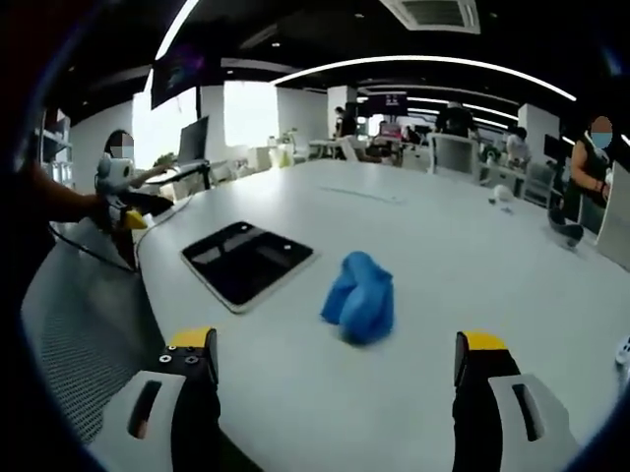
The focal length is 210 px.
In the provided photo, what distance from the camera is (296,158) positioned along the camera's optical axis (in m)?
3.710

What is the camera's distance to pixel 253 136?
15.587 ft

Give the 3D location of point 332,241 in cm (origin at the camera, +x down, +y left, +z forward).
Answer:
(0.1, -0.7, 36.8)

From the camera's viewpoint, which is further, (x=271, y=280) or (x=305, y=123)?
(x=305, y=123)

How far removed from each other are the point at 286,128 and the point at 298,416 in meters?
6.331

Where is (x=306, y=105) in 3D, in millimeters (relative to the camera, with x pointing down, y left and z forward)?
(-4218, 680, 5455)

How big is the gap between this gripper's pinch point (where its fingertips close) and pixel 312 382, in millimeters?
79

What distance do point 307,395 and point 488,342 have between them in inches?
5.70

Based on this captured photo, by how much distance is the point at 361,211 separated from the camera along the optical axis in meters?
0.488

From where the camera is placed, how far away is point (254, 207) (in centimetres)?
53.4

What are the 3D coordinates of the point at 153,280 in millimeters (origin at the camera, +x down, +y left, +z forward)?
(70, 307, 262)

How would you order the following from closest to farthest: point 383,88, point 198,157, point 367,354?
point 367,354 < point 198,157 < point 383,88

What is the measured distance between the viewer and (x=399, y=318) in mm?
215

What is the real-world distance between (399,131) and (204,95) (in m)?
4.593

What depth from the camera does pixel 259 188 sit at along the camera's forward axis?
0.718 m

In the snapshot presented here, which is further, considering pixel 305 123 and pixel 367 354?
pixel 305 123

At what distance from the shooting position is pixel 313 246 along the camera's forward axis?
1.160 feet

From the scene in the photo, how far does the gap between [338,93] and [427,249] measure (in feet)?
21.996

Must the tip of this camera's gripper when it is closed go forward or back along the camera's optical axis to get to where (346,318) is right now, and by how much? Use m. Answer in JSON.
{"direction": "forward", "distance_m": 0.065}

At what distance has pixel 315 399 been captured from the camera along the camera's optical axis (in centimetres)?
13.8

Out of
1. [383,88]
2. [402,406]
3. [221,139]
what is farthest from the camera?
[383,88]

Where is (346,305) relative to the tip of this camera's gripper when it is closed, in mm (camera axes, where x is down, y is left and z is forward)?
(10, -7, 78)

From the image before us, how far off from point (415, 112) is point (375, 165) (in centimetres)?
589.4

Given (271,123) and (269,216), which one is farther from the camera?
(271,123)

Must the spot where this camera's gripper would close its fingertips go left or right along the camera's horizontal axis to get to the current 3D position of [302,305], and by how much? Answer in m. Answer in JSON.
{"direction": "left", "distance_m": 0.042}

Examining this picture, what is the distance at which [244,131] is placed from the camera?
454.6 centimetres

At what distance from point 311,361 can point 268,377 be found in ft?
0.145
